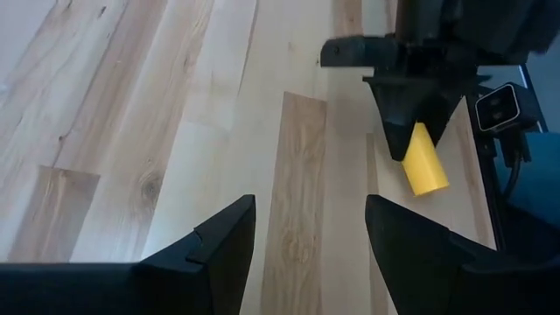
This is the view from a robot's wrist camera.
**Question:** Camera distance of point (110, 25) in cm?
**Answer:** 25.8 centimeters

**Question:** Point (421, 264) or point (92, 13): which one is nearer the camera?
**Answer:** point (421, 264)

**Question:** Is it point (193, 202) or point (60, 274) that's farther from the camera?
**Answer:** point (193, 202)

